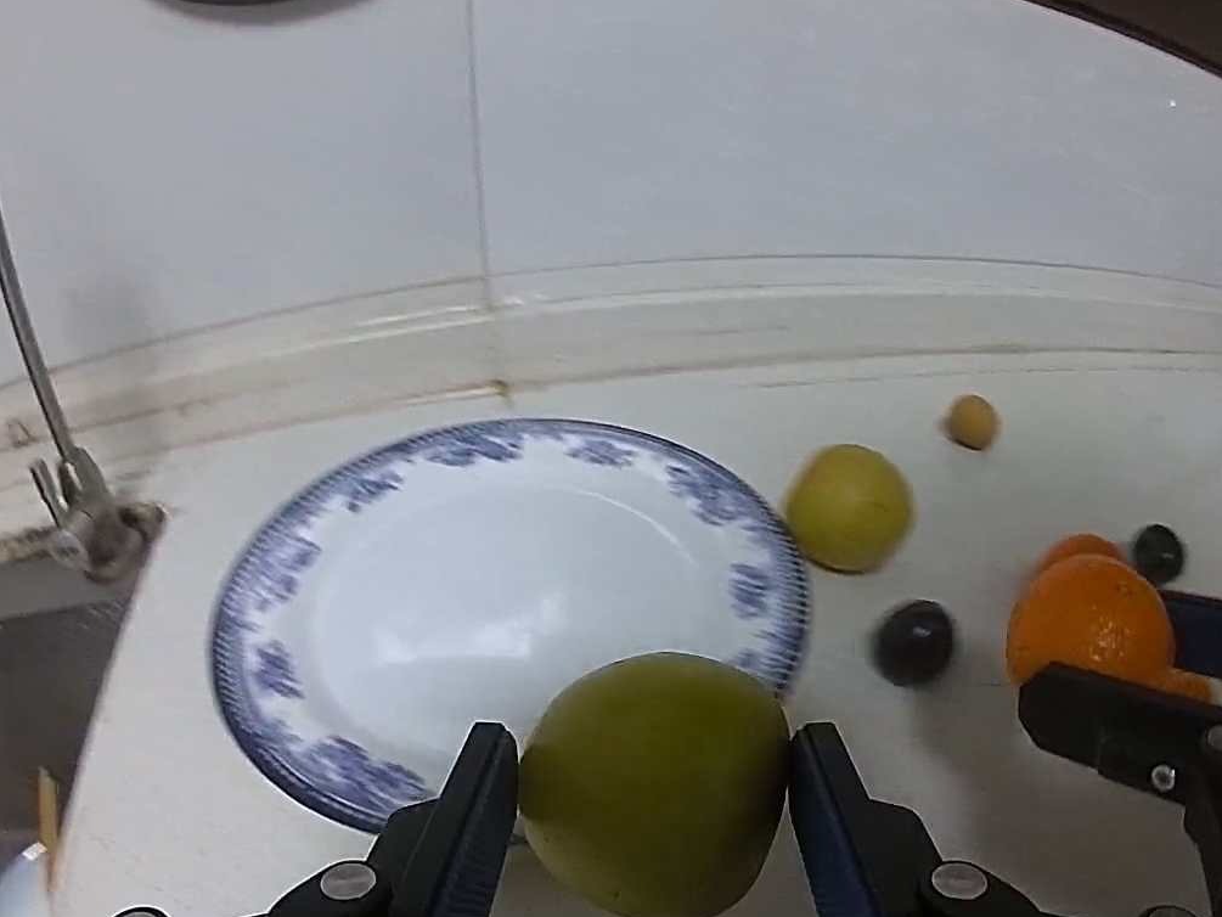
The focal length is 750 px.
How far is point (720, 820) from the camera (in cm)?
10.2
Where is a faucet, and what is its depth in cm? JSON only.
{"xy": [96, 533], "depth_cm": 28.5}
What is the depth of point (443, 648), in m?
0.250
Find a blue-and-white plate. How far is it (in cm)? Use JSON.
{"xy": [427, 594], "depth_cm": 27.0}
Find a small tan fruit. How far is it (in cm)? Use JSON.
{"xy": [974, 418], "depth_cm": 35.3}
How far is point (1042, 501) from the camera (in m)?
0.328
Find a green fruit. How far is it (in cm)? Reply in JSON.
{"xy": [657, 764], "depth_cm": 10.3}
